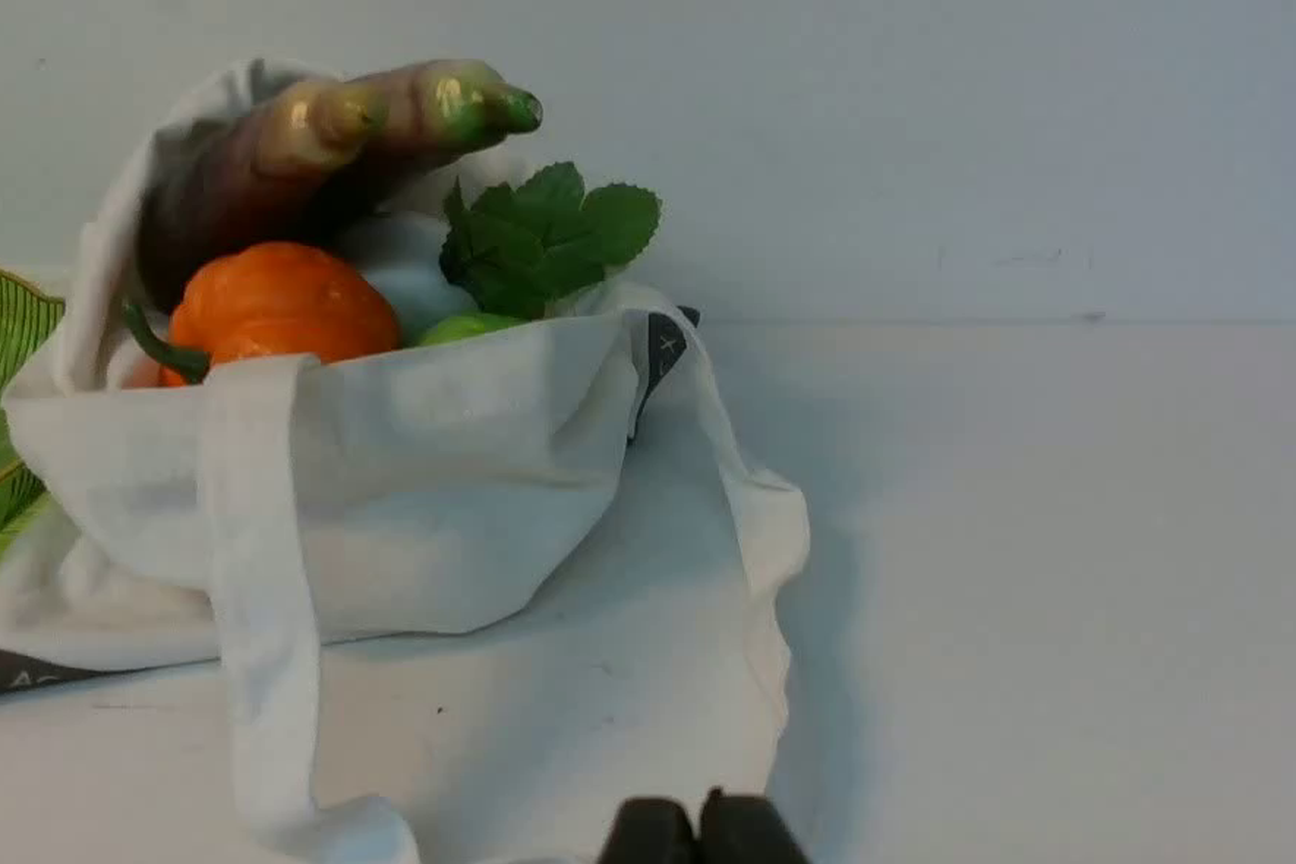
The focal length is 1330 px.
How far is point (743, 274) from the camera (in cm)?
56.4
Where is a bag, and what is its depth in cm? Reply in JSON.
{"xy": [472, 583], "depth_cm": 37.7}
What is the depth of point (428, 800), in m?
0.341
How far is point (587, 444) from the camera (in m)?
0.372
